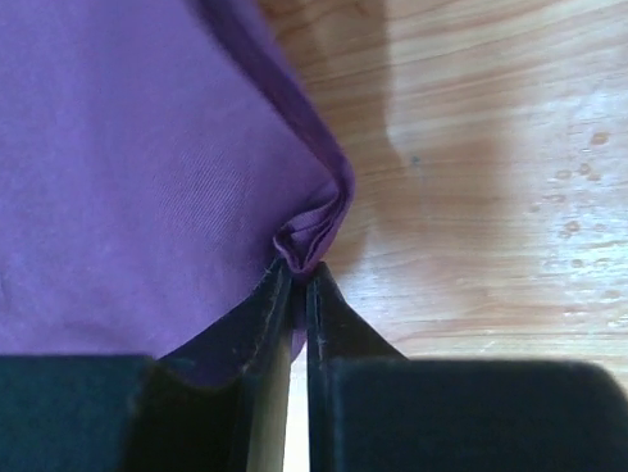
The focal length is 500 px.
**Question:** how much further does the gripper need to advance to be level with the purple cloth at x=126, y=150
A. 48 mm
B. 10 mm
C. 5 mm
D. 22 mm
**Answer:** A

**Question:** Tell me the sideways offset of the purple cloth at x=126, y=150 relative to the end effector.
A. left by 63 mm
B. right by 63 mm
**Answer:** A

